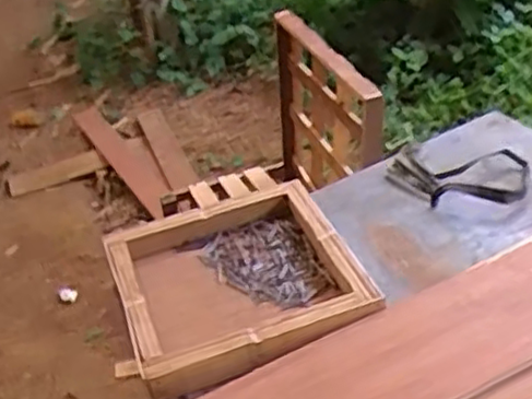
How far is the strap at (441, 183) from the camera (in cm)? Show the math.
Opposite edges: (387, 172), (528, 181)
True size: about 16.1 cm
Size in pixels = sqrt((528 - 387)^2 + (181 - 172)^2) = 141 px
Focal length: about 760 px
Depth = focal length * true size / size in pixels = 760 * 16.1 / 141 = 86.8 cm
